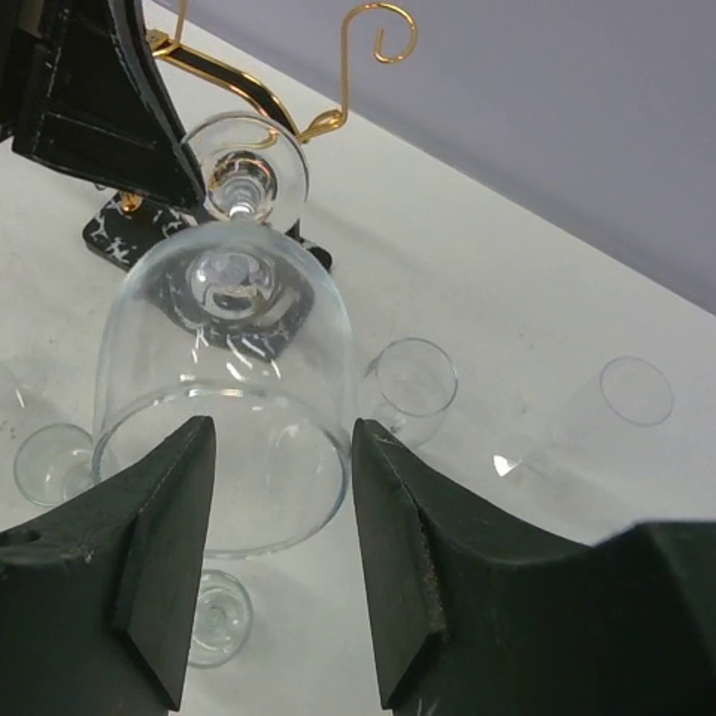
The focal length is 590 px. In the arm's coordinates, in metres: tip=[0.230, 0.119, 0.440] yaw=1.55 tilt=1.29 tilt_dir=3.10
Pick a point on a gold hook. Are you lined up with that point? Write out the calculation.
Gold hook: at (328, 120)
Going straight down, the gripper lands at: (265, 566)
Error right in the picture ≈ 0.035 m
Error up in the picture ≈ 0.268 m
Picture right, in the arm's axes = (cos(yaw), sin(yaw)) = (cos(1.55), sin(1.55)) = (0.021, 1.000)
Picture up, in the arm's axes = (-sin(yaw), cos(yaw)) = (-1.000, 0.021)
Move = error right * picture right + error up * picture up = 0.035 * (0.021, 1.000) + 0.268 * (-1.000, 0.021) = (-0.267, 0.041) m
New position = tip + move = (0.230, 0.119) + (-0.267, 0.041) = (-0.037, 0.160) m
Length of the move = sqrt((-0.267)^2 + 0.041^2) = 0.270 m
Lined up (within 0.02 m)? 0.270 >= 0.02, so no
